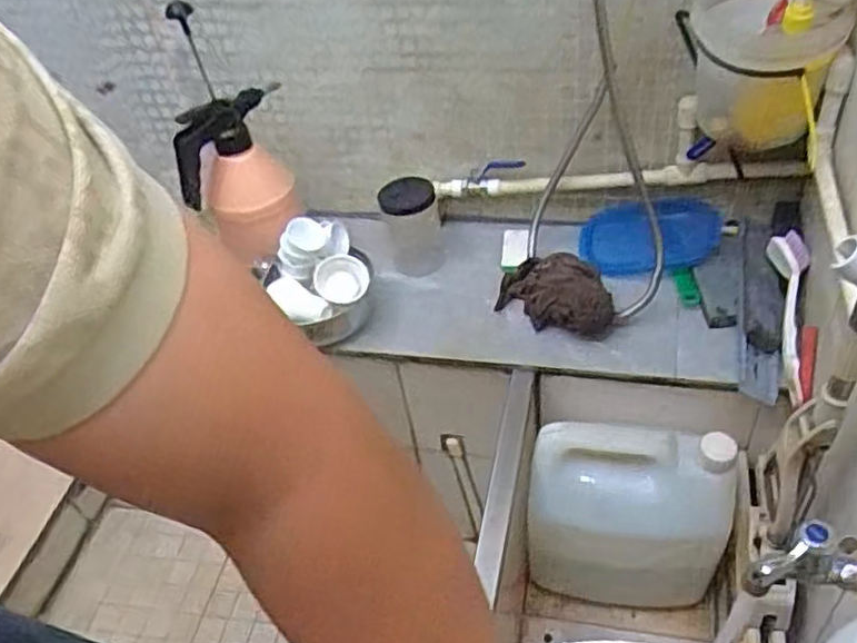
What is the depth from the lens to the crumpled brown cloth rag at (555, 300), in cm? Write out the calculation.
Opposite edges: (494, 310), (616, 311)
Actual size across the line of sight ≈ 16.8 cm
Apparent size = √((616 − 494)² + (311 − 310)²) = 122 px
Focal length ≈ 740 px
Depth = focal length × actual size ÷ apparent size = 740 × 16.8 ÷ 122 = 101.9 cm
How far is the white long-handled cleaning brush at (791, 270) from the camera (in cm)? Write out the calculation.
Opposite edges: (784, 235), (808, 400)
Actual size across the line of sight ≈ 21.3 cm
Apparent size = √((808 − 784)² + (400 − 235)²) = 167 px
Depth = focal length × actual size ÷ apparent size = 740 × 21.3 ÷ 167 = 94.4 cm
